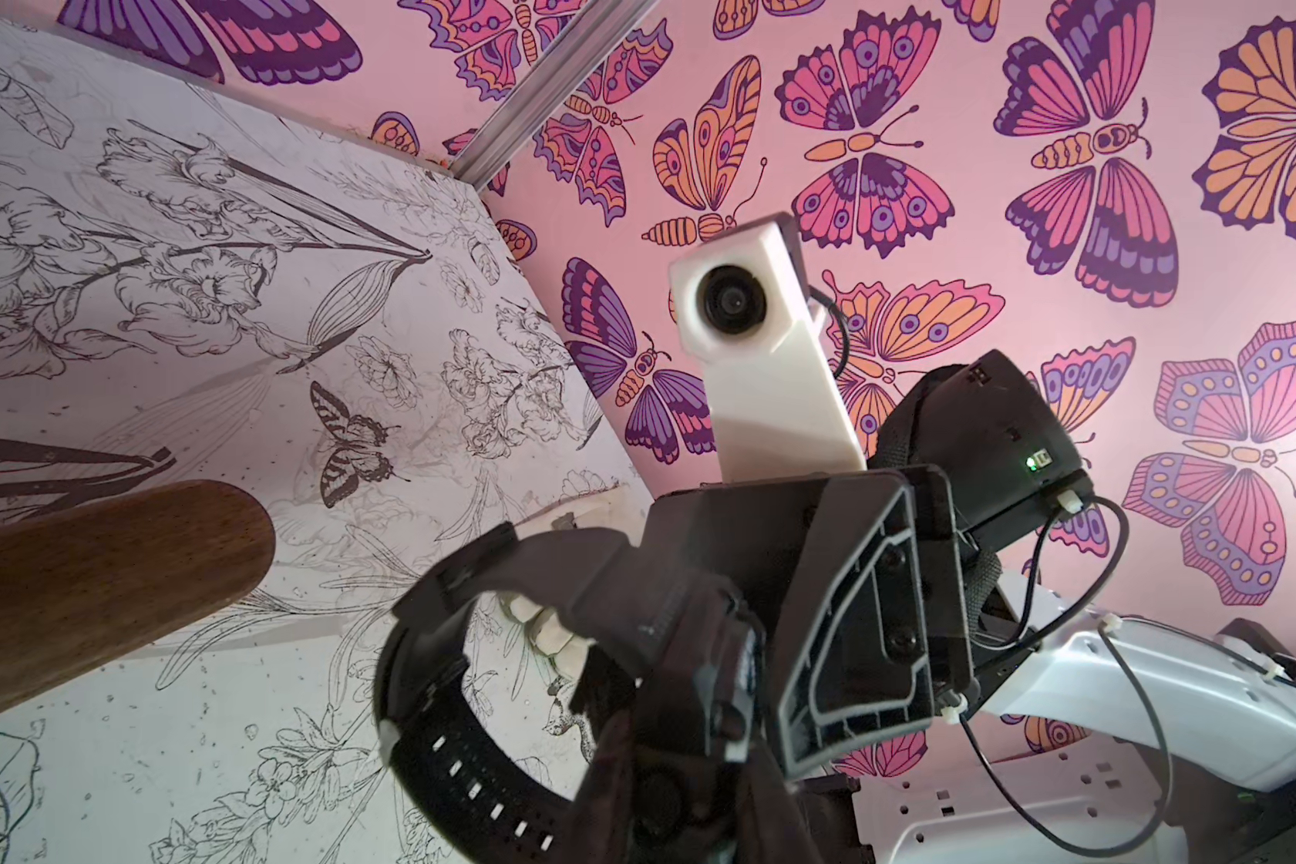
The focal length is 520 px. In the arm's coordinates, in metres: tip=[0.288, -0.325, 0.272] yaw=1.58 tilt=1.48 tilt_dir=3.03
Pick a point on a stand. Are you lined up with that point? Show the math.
Stand: pixel (115, 576)
Going straight down, the gripper lands at: (491, 832)
Error right in the picture ≈ -0.092 m
Error up in the picture ≈ 0.073 m
Picture right, in the arm's axes = (cos(yaw), sin(yaw)) = (cos(1.58), sin(1.58)) = (-0.009, 1.000)
Picture up, in the arm's axes = (-sin(yaw), cos(yaw)) = (-1.000, -0.009)
Move = error right · picture right + error up · picture up = -0.092 · (-0.009, 1.000) + 0.073 · (-1.000, -0.009) = (-0.072, -0.093) m
Goal = tip + move = (0.288, -0.325) + (-0.072, -0.093) = (0.216, -0.418) m
Length of the move = √((-0.072)² + (-0.093)²) = 0.118 m
Lined up (within 0.02 m)? 0.118 ≥ 0.02, so no
